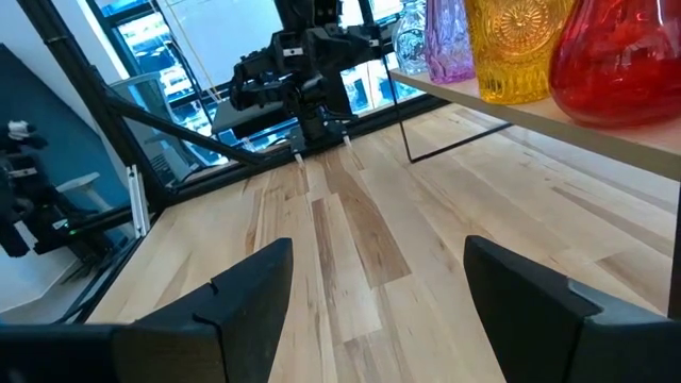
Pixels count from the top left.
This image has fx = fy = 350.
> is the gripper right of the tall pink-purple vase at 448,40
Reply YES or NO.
NO
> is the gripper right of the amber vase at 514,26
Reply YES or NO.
NO
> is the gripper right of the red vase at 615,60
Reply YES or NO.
NO
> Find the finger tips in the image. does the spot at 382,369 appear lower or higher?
The spot at 382,369 is lower in the image.
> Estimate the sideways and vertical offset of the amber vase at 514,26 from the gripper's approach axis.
The gripper should go 8.7 cm right and 7.7 cm up.
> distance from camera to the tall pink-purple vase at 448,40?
I'd estimate 31.6 cm.
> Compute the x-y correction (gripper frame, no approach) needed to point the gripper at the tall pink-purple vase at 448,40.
Go 8.1 cm right and 7.6 cm up.
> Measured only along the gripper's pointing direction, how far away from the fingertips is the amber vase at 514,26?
Around 12.9 cm forward.
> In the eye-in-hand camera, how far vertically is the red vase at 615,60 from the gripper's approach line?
Target offset 5.8 cm up.
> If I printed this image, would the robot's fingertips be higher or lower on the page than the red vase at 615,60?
The robot's fingertips are lower in the image.
